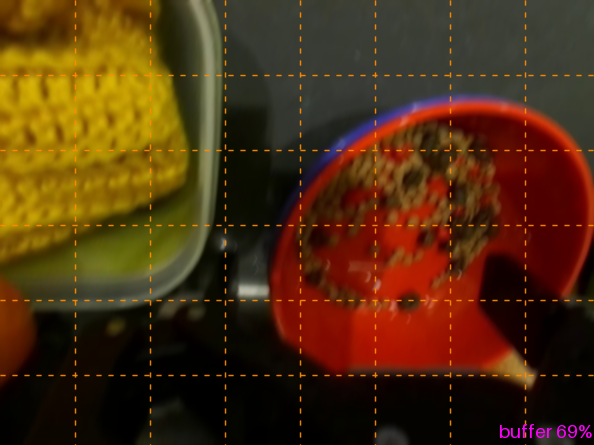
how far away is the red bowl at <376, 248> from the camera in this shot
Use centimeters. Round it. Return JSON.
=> {"answer_cm": 23}
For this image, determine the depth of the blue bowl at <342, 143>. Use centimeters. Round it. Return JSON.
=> {"answer_cm": 17}
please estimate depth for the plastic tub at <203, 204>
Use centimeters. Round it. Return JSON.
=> {"answer_cm": 14}
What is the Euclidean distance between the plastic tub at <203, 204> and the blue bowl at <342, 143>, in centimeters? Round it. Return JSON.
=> {"answer_cm": 6}
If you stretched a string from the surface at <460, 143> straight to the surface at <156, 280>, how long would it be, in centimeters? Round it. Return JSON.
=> {"answer_cm": 14}
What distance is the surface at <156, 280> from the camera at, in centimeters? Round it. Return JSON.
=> {"answer_cm": 15}
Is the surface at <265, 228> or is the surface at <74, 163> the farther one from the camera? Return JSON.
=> {"answer": "surface at <265, 228>"}
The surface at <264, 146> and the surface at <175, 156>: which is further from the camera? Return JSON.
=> {"answer": "surface at <264, 146>"}
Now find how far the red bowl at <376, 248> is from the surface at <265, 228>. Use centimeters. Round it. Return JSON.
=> {"answer_cm": 6}
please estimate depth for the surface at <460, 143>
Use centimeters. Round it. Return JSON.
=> {"answer_cm": 21}
